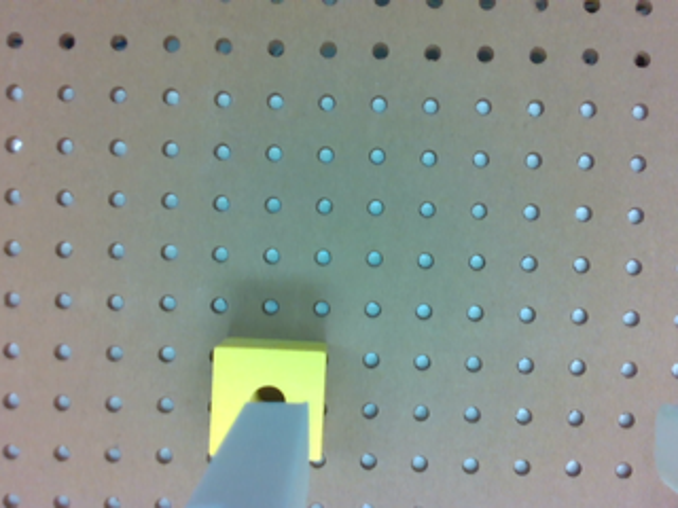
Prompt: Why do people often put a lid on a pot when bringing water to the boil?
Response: A lid traps heat and steam, so the water boils sooner.

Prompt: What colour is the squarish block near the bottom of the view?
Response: The block is bright yellow.

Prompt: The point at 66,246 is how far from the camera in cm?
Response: 32.5 cm

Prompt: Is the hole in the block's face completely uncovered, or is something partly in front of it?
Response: It is partly covered by the grey finger in front of it.

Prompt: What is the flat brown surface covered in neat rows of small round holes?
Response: A pegboard

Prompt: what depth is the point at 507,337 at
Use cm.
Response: 32.4 cm

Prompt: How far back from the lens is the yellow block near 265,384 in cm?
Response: 29.4 cm

